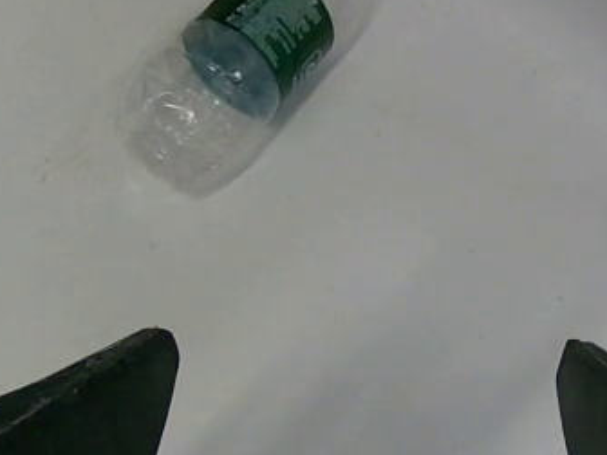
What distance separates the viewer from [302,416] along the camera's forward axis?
0.360m

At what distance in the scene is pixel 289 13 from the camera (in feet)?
1.252

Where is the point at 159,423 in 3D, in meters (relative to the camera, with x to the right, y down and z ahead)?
(-0.029, 0.040, 0.148)

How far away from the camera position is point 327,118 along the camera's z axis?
0.433 meters

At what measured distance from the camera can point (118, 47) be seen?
16.87 inches

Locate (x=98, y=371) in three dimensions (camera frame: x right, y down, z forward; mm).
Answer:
(-34, 24, 122)

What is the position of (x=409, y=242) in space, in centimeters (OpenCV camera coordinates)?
(6.2, 0.9, 40.9)

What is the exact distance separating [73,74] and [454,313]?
9.88 inches

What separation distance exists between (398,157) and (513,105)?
0.313ft

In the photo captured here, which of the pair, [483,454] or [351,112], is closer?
[483,454]

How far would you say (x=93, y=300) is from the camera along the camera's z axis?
1.206 feet

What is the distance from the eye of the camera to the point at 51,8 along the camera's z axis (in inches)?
16.97

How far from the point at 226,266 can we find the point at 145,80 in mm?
120

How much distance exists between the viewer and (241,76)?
1.240 ft

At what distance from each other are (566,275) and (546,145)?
9.1cm

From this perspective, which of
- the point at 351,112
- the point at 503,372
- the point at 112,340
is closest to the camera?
the point at 112,340

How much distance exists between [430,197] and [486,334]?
0.291 ft

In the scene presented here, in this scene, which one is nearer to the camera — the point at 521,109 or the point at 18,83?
the point at 18,83

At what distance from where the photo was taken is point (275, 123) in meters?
0.426

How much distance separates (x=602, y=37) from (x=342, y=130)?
0.221m

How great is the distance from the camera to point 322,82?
0.443 m

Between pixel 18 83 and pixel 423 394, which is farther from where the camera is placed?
pixel 18 83

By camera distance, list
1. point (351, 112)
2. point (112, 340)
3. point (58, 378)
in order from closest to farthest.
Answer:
1. point (58, 378)
2. point (112, 340)
3. point (351, 112)
